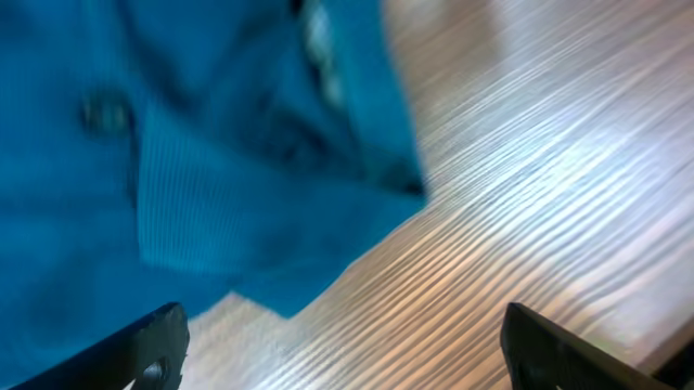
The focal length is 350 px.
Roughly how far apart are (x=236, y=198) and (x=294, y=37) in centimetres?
8.9

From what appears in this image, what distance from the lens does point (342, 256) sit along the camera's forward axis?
20.6 cm

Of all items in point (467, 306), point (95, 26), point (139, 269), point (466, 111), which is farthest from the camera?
point (467, 306)

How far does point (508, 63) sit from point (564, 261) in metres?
0.14

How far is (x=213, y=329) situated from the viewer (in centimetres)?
19.7

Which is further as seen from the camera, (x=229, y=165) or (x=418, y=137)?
(x=418, y=137)

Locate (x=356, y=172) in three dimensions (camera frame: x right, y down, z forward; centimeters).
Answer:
(0.5, -1.3, 19.9)

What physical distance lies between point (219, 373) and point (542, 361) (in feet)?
0.60

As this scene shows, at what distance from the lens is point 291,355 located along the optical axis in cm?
21.1

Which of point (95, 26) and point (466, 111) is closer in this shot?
point (95, 26)

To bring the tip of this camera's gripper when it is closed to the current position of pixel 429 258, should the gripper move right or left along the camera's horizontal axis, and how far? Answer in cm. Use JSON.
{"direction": "right", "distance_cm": 5.3}

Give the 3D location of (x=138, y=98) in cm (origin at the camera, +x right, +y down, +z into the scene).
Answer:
(-10.1, -4.7, 16.8)

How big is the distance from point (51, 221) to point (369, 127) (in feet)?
0.55

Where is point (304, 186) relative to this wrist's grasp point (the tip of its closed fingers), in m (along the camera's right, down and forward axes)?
(-0.023, -0.039, 0.099)

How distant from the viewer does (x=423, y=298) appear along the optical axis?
0.735 ft

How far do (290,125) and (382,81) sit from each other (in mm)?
56

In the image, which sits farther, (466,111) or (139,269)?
(466,111)

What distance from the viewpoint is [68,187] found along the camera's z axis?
6.63 inches

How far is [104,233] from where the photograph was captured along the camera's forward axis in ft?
0.58

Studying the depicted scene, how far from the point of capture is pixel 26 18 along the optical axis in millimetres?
153

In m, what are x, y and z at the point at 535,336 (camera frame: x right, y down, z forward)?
(0.043, 0.032, 0.079)

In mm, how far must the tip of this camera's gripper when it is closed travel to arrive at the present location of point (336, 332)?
129

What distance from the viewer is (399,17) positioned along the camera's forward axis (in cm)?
18.9

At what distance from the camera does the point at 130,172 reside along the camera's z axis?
0.570ft

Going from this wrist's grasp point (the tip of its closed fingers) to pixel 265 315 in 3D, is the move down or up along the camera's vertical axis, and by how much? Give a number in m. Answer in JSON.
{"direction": "down", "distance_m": 0.036}

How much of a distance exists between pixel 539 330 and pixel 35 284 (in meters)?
0.22

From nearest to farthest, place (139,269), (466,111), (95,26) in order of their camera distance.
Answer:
(95,26) → (139,269) → (466,111)
